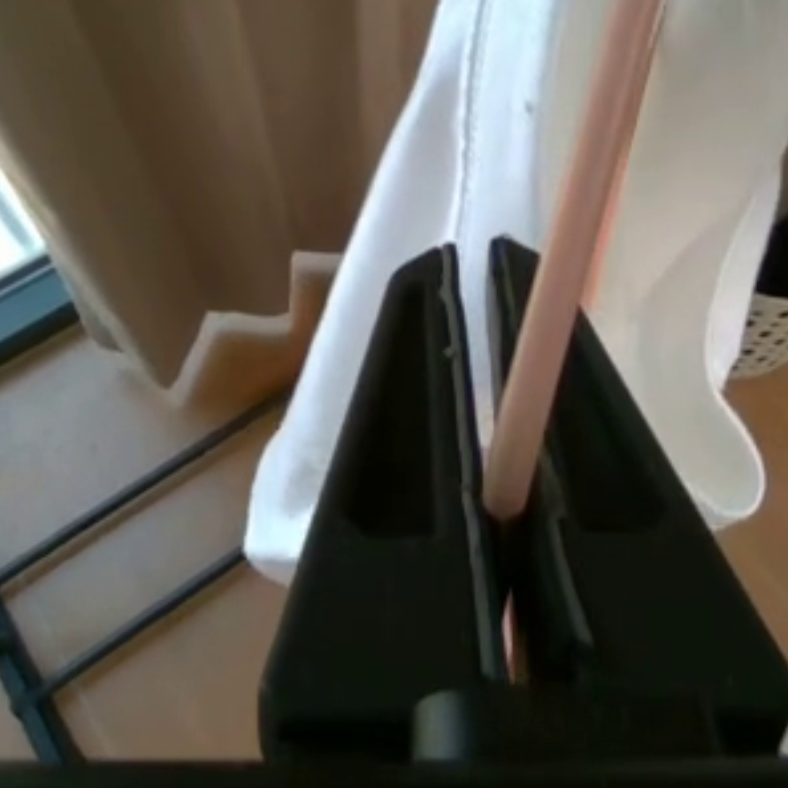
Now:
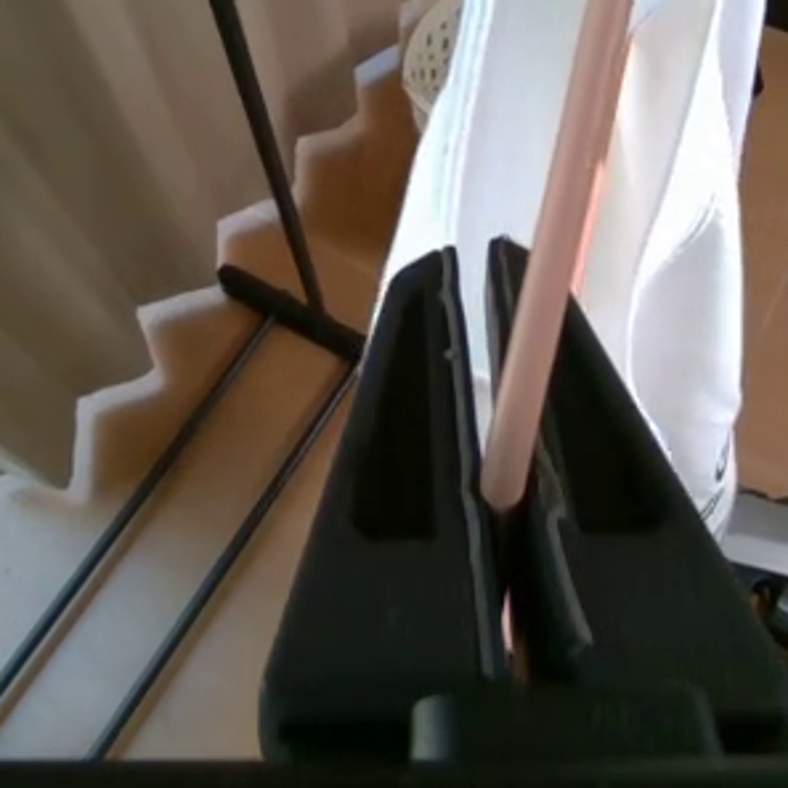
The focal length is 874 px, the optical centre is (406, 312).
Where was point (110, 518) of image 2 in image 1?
[198, 436]
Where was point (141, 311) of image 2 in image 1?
[297, 255]
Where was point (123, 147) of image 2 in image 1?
[348, 107]
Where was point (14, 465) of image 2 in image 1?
[131, 349]
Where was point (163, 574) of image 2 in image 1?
[222, 508]
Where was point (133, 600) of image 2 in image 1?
[190, 520]
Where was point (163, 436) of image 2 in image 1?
[273, 380]
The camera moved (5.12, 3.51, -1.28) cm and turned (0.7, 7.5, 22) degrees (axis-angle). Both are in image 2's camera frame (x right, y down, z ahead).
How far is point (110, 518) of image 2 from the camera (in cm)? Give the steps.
Same point in image 1: (198, 436)
Lens distortion: small
Corrected for the turn = (198, 436) rotated by (-0.7, -7.5, -22) degrees = (142, 545)
Parallax in x = 142 - 110 = 32 px
Pixels from centre = 142 - 406 = -264 px
Depth = (focal length * move right - pixels from centre * move ahead) / parallax = (874 * 5.12 - (-264) * (-1.28)) / 32 = (4474.88 - 337.92) / 32 = 4136.96 / 32 = 129.3 cm
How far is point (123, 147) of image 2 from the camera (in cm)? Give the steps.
Same point in image 1: (348, 107)
Lens distortion: small
Corrected for the turn = (348, 107) rotated by (-0.7, -7.5, -22) degrees = (162, 173)
Parallax in x = 162 - 123 = 39 px
Pixels from centre = 162 - 406 = -244 px
Depth = (focal length * move right - pixels from centre * move ahead) / parallax = (874 * 5.12 - (-244) * (-1.28)) / 39 = (4474.88 - 312.32) / 39 = 4162.56 / 39 = 106.7 cm
